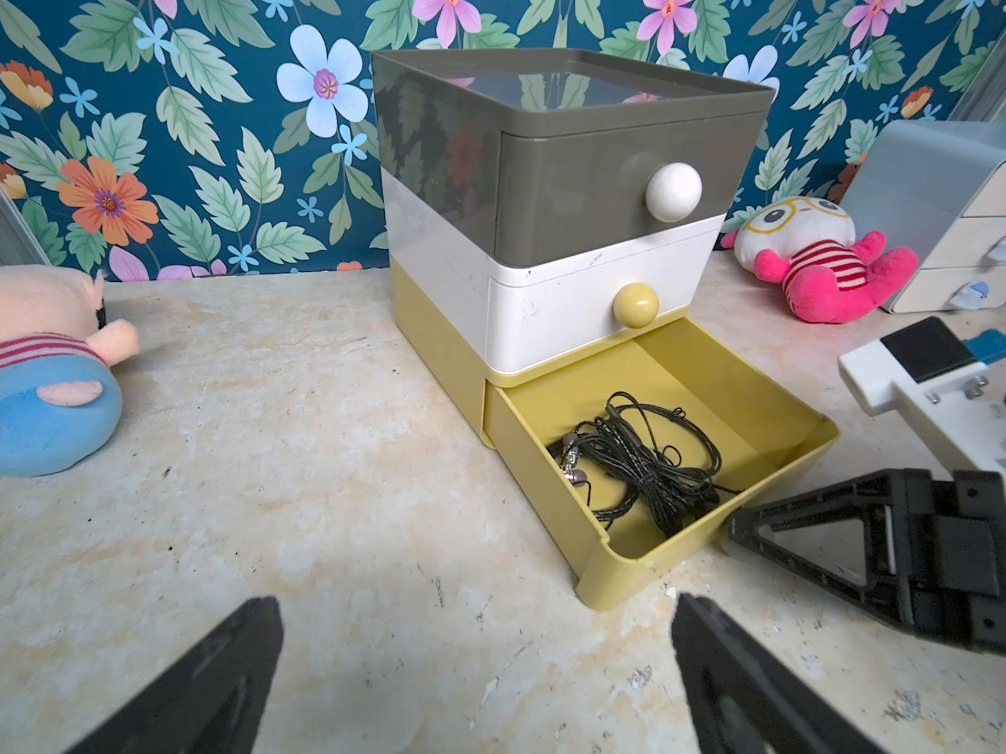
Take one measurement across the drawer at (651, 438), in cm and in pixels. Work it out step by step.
Real size: about 20.0 cm
Edges: (533, 506), (765, 375)
Size in the image = sqrt((765 - 533)^2 + (506 - 375)^2) = 266 px
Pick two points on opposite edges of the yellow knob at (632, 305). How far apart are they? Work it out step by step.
Real size: about 2.9 cm
Edges: (613, 305), (659, 305)
Size in the image = 659 - 613 = 46 px
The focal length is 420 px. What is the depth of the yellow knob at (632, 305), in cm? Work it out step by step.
Depth = focal length * real size / size in the image = 420 * 2.9 / 46 = 26.5 cm
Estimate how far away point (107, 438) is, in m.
0.309
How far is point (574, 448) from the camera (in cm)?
31.9
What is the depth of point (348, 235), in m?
0.530
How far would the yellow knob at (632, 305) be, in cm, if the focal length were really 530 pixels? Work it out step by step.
Depth = focal length * real size / size in the image = 530 * 2.9 / 46 = 33.4 cm
